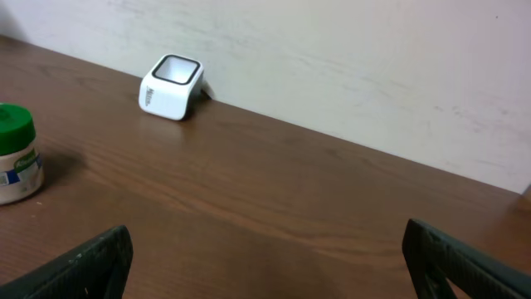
Determine the left-right offset of the jar at <21, 163> from the fingertips.
233 mm to the left.
The gripper needs to line up with the green lid at <17, 129>; what side-to-side move does that take?
Estimate: 226 mm to the left.
How much approach distance remains between the fingertips and the green lid at <17, 129>?
157 mm.
In gripper-forward terms, how far away is the jar at <21, 163> from the tips?
154 mm along the approach axis.
